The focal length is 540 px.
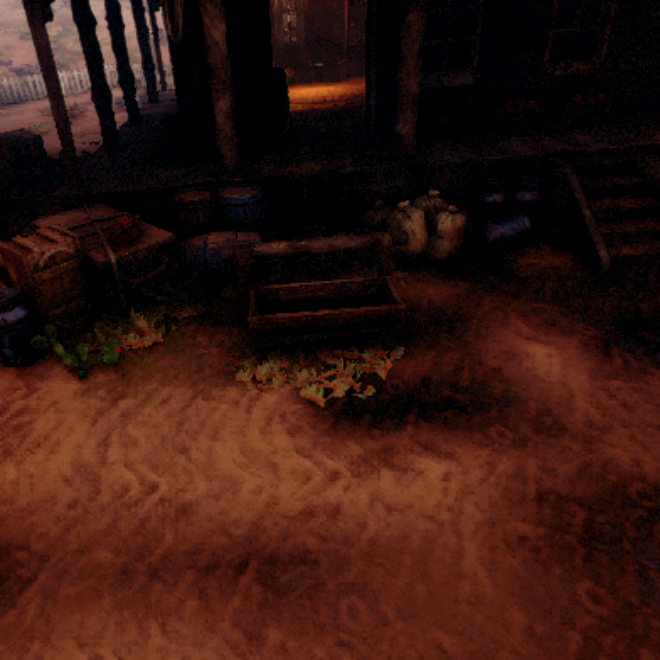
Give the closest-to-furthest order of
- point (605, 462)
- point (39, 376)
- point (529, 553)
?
point (529, 553), point (605, 462), point (39, 376)

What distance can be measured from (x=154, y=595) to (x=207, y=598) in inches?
13.6

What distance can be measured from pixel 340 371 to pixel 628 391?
2463mm

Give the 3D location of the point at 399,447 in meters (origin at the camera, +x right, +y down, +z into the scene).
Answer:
(0.52, 0.94, 4.39)

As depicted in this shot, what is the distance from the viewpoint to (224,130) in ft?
23.3

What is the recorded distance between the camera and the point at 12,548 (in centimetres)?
353

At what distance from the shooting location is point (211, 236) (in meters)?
6.63

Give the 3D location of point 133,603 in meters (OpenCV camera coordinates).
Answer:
(-1.24, 1.71, 3.23)

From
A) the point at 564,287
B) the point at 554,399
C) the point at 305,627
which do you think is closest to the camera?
the point at 305,627

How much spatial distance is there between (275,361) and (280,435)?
1.00 meters

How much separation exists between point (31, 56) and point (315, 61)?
1893 cm

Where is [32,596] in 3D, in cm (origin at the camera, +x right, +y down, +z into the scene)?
(-191, 171, 322)

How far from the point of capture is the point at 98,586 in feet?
10.8

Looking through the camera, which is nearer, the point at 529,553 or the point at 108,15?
the point at 529,553

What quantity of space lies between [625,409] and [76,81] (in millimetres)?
26468

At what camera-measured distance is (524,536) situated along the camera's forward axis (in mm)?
3714

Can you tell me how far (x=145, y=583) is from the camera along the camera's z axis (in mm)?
3338

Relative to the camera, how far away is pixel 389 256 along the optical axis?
19.1 ft

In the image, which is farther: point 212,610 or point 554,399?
point 554,399

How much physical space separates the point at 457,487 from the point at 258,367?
6.89 feet

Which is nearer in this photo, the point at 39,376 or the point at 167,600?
the point at 167,600

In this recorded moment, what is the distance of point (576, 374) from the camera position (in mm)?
5168

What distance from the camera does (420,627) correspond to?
10.4 ft
